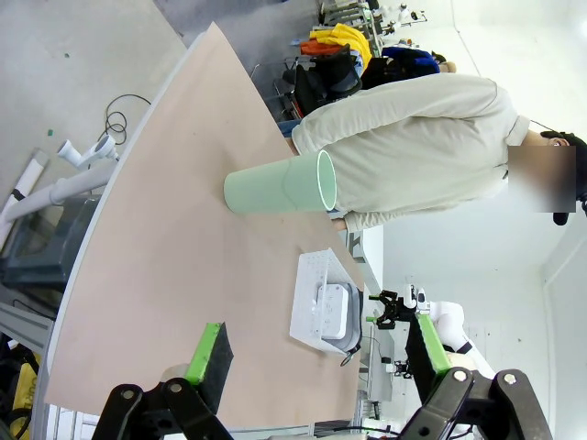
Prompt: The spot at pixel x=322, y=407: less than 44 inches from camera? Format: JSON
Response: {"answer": true}

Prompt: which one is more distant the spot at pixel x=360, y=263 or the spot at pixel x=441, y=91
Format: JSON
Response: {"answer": "spot at pixel x=360, y=263"}

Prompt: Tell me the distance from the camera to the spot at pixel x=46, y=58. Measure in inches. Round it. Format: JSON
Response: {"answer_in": 36}

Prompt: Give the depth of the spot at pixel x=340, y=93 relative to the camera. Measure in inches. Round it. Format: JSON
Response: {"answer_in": 102}

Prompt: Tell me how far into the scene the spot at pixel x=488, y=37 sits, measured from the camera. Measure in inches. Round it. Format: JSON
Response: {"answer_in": 149}

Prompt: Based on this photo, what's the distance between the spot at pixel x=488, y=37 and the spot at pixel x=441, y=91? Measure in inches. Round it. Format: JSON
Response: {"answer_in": 188}

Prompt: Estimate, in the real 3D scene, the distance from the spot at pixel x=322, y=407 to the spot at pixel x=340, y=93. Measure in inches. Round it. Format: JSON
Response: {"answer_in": 96}

